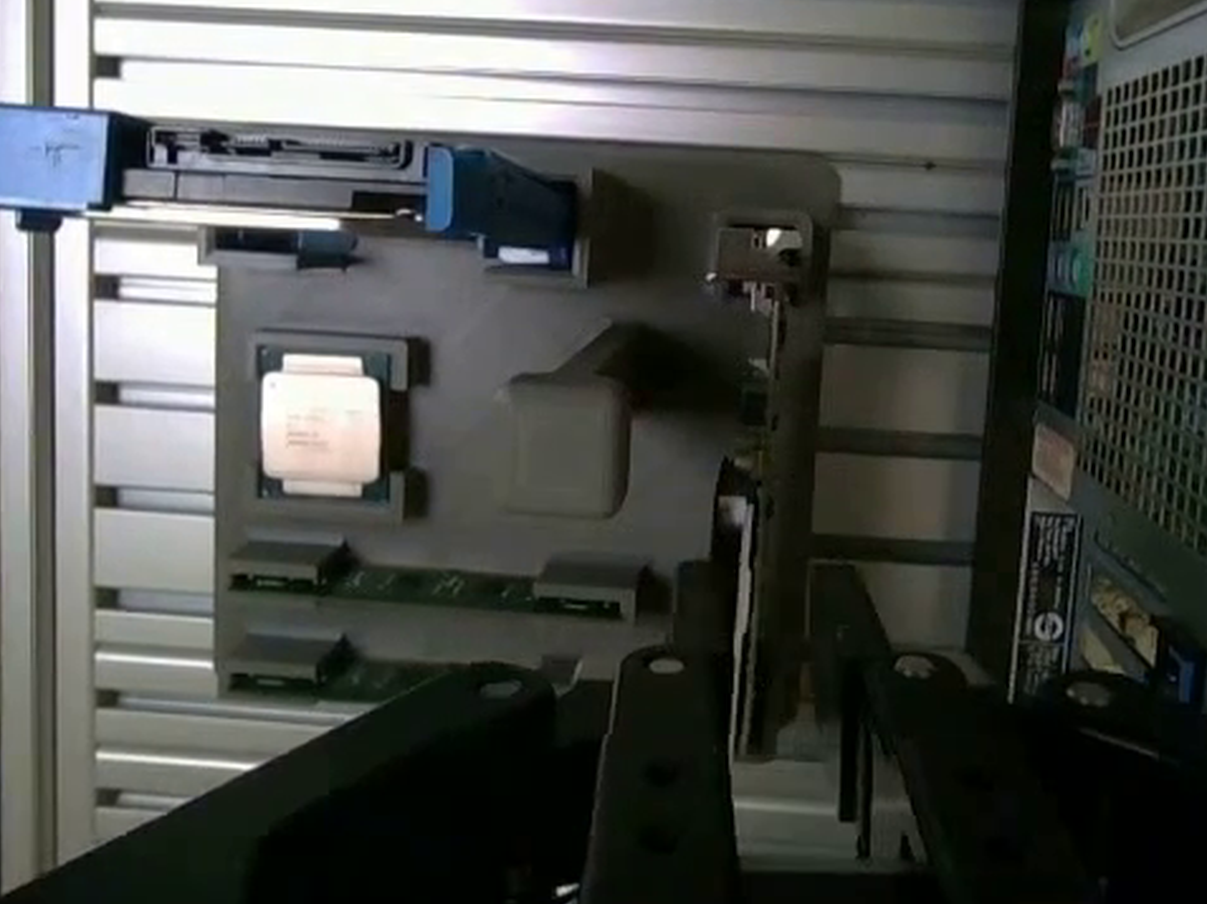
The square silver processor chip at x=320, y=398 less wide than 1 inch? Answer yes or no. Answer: No
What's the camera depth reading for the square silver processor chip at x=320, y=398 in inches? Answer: 13.5 inches
